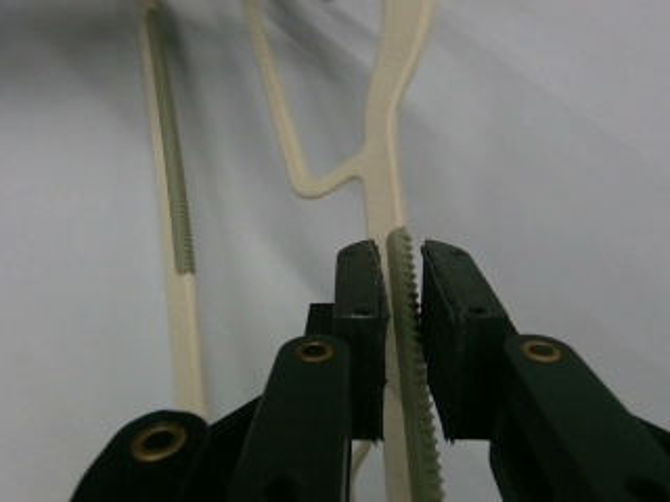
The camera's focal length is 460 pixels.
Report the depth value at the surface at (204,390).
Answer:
16.0 centimeters.
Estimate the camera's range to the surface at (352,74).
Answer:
22.2 centimeters.
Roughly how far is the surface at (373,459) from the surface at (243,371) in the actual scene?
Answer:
5.4 centimeters.
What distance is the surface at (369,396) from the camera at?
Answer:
7.6 centimeters.
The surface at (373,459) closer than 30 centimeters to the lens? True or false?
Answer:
True.
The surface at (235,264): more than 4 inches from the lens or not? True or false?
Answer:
True.
